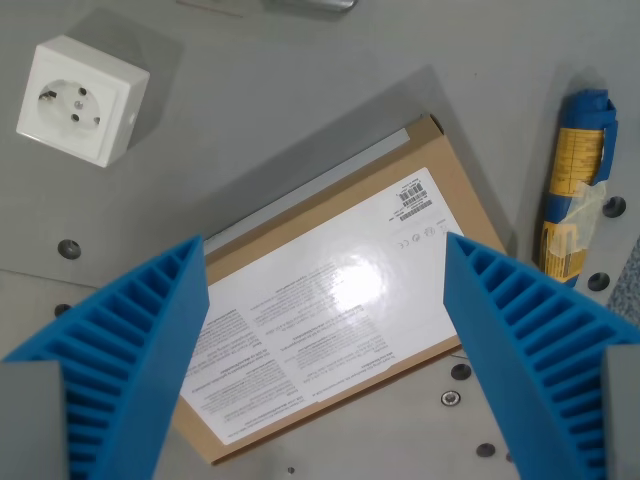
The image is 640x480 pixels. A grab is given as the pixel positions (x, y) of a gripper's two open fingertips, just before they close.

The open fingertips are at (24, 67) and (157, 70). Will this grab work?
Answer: Yes

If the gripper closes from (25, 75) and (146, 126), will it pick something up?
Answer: Yes

